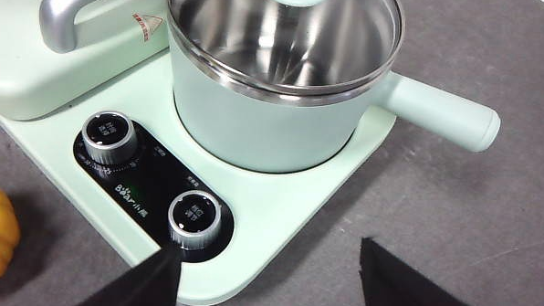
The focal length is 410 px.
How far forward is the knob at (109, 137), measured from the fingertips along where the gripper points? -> 15.8 cm.
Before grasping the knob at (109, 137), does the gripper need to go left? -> Yes.
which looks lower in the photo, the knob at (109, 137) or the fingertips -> The fingertips.
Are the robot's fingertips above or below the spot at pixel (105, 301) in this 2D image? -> Above.
